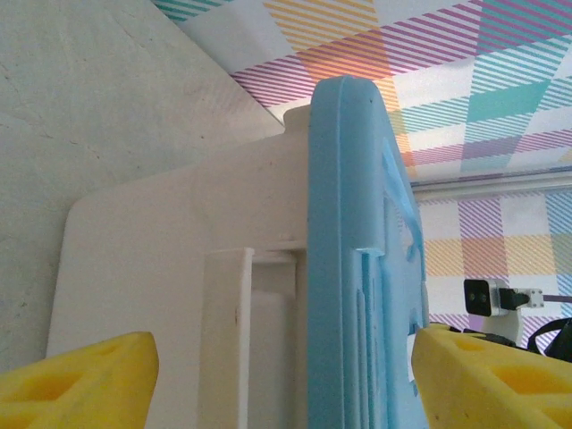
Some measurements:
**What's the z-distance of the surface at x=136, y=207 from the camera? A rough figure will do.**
17 centimetres

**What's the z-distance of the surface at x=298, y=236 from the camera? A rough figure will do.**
11 centimetres

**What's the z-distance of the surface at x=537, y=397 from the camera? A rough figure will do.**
6 centimetres

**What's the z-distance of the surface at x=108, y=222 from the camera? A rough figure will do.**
18 centimetres

